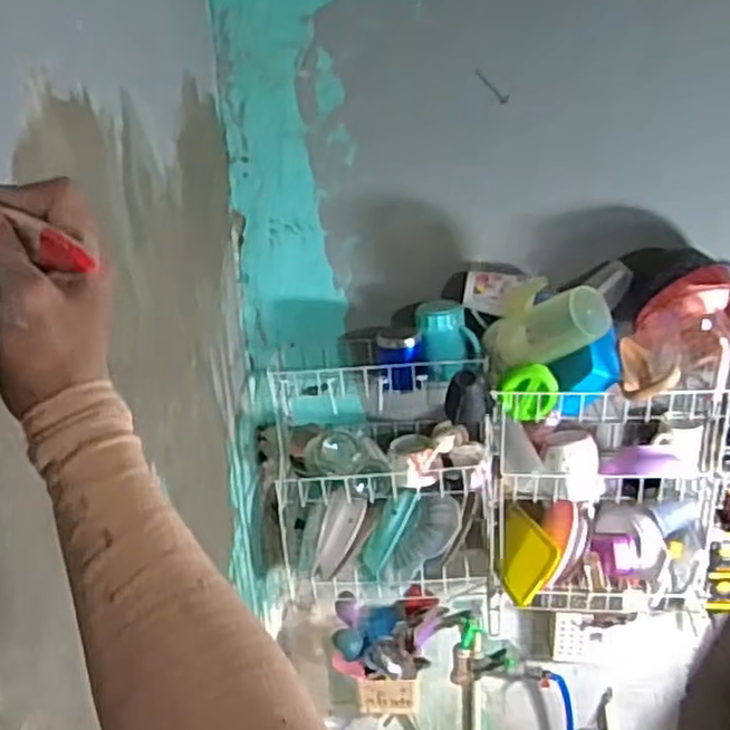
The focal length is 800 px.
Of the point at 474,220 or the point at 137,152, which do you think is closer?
the point at 137,152

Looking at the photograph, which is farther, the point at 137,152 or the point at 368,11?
the point at 368,11

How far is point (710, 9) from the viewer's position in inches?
59.10

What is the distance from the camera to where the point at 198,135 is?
1302 millimetres

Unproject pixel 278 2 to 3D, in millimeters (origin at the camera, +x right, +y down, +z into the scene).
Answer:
(-146, -598, 1394)

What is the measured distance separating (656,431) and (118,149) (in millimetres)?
1107

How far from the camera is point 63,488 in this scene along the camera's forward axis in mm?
395

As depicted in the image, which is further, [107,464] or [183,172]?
[183,172]

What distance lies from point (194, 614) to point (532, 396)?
1097 mm

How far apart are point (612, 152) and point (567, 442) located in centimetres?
59.7

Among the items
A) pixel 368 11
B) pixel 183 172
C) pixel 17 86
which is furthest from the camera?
pixel 368 11

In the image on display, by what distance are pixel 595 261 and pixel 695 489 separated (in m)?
0.470

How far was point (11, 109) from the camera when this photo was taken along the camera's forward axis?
70.9cm

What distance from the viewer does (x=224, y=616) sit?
0.363 m

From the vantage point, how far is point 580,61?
141.7 cm

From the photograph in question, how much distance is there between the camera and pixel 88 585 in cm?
37.3

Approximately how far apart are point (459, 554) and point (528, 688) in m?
0.562

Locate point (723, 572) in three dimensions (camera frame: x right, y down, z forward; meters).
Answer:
(0.729, 0.429, 1.603)

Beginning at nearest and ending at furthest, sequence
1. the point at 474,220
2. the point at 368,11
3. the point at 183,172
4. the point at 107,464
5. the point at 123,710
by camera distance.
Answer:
the point at 123,710
the point at 107,464
the point at 183,172
the point at 368,11
the point at 474,220

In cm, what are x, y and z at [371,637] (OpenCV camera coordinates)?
(1.3, 61.3, 172.3)

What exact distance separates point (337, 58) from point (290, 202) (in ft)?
0.856

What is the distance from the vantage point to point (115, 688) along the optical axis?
349 millimetres

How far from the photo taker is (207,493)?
1.275 meters
